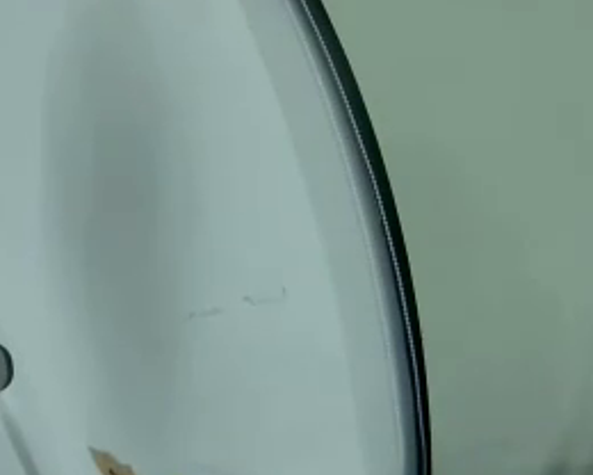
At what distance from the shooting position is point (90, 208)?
359mm

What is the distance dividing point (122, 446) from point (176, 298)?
0.30 metres

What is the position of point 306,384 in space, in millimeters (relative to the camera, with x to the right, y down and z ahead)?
(12, 117, 264)

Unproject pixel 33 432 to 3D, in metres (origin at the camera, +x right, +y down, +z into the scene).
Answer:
(-0.638, 0.466, 0.593)

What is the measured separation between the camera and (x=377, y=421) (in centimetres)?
28.0

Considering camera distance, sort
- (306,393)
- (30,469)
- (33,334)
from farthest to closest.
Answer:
(30,469) > (33,334) > (306,393)

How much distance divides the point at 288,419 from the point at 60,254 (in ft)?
1.22

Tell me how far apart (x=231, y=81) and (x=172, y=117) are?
66 mm

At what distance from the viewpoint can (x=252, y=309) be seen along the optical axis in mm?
279

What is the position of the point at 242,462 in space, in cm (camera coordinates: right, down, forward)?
(-4.6, 22.9, 30.3)

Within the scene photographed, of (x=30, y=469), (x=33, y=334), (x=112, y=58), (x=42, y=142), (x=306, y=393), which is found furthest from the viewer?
(x=30, y=469)

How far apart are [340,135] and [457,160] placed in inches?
4.53

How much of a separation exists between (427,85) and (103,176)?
1.131 feet

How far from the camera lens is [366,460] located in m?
0.25

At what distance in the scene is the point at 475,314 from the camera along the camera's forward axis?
34.8 centimetres

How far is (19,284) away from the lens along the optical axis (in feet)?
1.59

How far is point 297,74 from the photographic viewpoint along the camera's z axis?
0.31m

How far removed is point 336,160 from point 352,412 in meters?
0.21

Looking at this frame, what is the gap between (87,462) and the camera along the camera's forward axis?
0.48 metres

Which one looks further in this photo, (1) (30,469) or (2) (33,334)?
(1) (30,469)

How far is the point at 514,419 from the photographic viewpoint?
33.1cm

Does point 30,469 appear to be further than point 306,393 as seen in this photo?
Yes

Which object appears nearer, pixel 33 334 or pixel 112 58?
pixel 112 58
